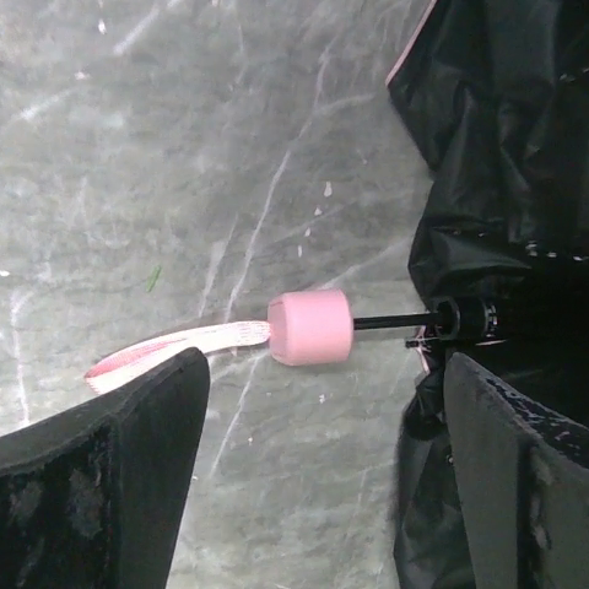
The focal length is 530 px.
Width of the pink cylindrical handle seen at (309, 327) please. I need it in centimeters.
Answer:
around 3.6 centimeters
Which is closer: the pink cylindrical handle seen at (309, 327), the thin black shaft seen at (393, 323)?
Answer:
the pink cylindrical handle
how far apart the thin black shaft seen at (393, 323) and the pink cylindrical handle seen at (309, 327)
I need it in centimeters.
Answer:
around 5.2 centimeters
